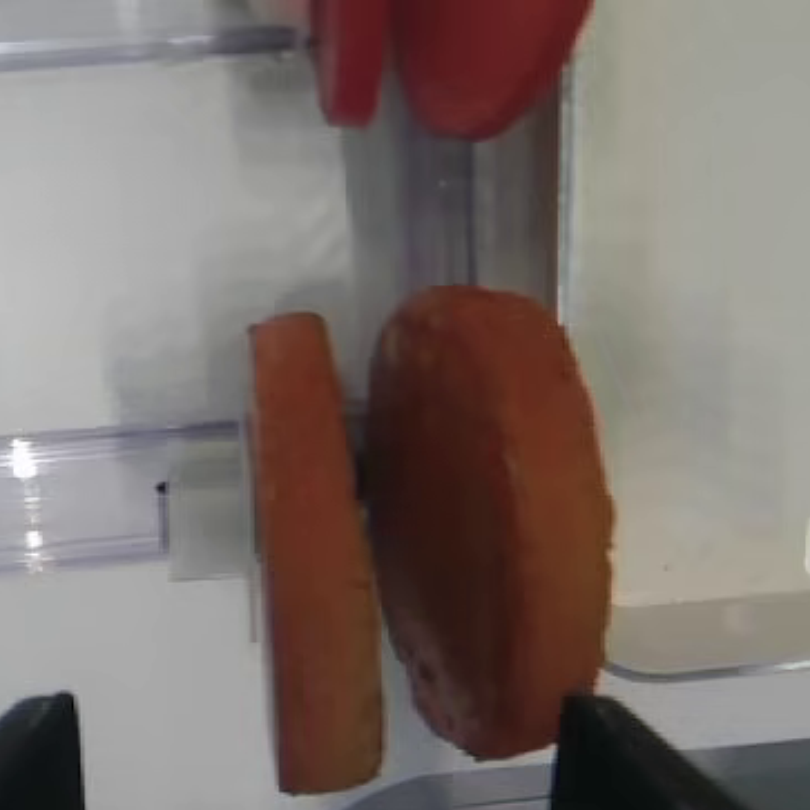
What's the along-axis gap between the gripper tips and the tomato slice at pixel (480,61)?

3.8 in

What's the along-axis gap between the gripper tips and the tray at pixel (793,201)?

6.4 in

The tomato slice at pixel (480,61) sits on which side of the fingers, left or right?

Right

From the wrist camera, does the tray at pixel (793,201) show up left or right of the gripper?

Right

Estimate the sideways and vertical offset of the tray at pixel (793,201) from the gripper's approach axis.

Right 4.5 in / up 1.5 in

